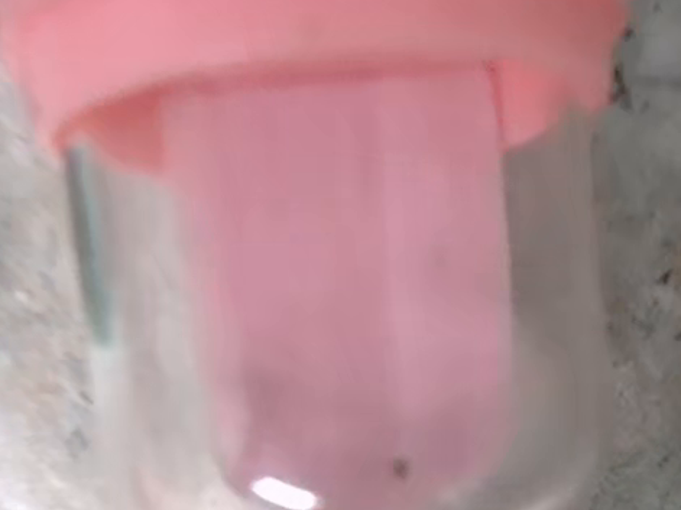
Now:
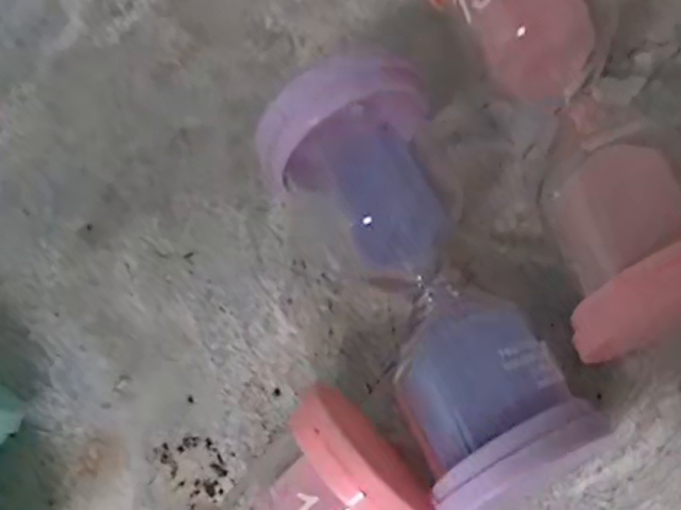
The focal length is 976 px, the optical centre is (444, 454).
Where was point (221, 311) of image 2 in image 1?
out of view
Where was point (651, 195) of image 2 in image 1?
out of view
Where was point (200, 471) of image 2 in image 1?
out of view
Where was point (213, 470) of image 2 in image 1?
out of view
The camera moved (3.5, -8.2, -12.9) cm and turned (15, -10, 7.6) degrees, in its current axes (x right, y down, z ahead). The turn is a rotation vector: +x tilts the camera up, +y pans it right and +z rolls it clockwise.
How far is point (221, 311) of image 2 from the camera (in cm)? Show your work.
Same point in image 1: out of view, so can't triangulate
Estimated depth ≈ 26.7 cm
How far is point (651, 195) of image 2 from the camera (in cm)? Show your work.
Same point in image 1: out of view, so can't triangulate
Estimated depth ≈ 23.4 cm
